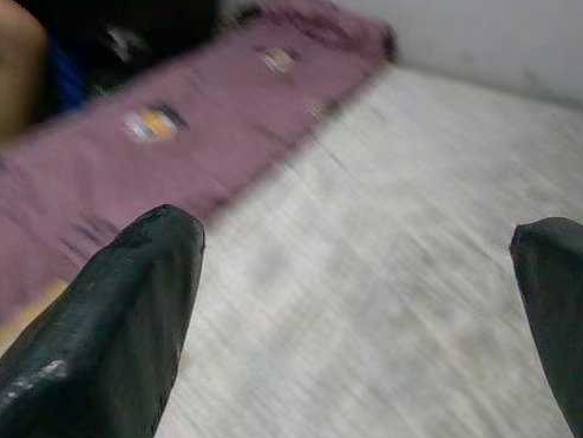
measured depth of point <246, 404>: 0.491 metres
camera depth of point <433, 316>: 0.604 metres
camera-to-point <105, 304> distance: 0.065 metres
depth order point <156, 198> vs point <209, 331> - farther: Point <156, 198>
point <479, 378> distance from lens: 0.535 metres
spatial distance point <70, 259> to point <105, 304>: 0.579 metres
